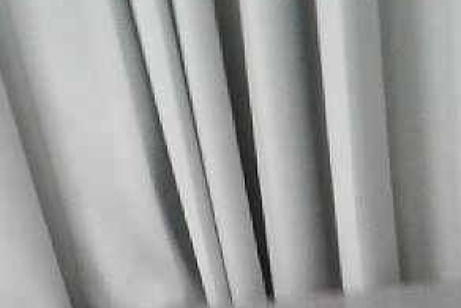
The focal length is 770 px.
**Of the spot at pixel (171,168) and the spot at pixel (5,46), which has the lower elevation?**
It's the spot at pixel (171,168).

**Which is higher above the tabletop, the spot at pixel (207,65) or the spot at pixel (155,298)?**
It's the spot at pixel (207,65).

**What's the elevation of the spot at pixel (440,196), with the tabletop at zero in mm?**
Its height is 54mm.

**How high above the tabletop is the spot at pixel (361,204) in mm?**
Its height is 57mm.

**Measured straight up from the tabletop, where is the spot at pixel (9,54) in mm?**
It's 219mm up.

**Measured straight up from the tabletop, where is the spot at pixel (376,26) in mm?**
It's 199mm up.

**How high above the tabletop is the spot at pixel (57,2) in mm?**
It's 253mm up.

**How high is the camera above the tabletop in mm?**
It's 191mm up.

